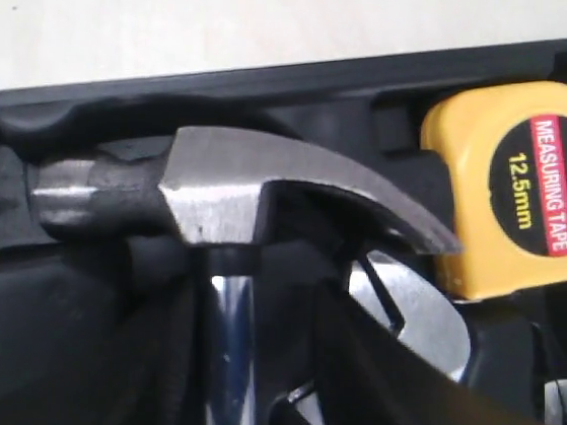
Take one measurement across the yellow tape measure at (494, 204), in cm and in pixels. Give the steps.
Real size ≈ 6.0 cm
Edge pixels: (494, 87), (494, 295)
Size in the image = 295 − 87 = 208 px
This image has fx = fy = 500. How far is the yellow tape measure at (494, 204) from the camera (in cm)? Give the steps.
Distance from the camera = focal length × real size / size in the image = 500 × 6.0 / 208 = 14.4 cm
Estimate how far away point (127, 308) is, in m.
0.130
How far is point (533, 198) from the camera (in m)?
0.146
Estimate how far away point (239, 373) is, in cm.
9.7
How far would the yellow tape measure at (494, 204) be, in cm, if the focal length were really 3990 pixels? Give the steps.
Distance from the camera = focal length × real size / size in the image = 3990 × 6.0 / 208 = 115.1 cm
